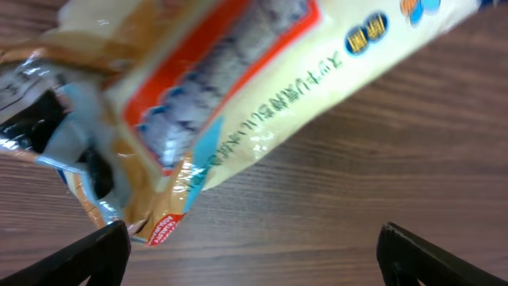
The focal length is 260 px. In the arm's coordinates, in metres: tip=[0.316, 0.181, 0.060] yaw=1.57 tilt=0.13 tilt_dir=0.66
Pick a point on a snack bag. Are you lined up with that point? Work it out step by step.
Snack bag: at (155, 160)
Going straight down, the gripper lands at: (242, 143)
Offset right in the picture ≈ -0.034 m
Offset up in the picture ≈ 0.023 m (measured parallel to the ground, though from here the point appears below the landing spot)
Picture right, in the arm's axes = (cos(yaw), sin(yaw)) = (cos(1.57), sin(1.57)) = (0.001, 1.000)
Picture up, in the arm's axes = (-sin(yaw), cos(yaw)) = (-1.000, 0.001)
Move = offset right × picture right + offset up × picture up = -0.034 × (0.001, 1.000) + 0.023 × (-1.000, 0.001) = (-0.023, -0.034) m
New position = tip + move = (0.316, 0.181) + (-0.023, -0.034) = (0.293, 0.147) m
Distance to move = √((-0.023)² + (-0.034)²) = 0.041 m
Lined up (within 0.02 m)? 0.041 ≥ 0.02, so no
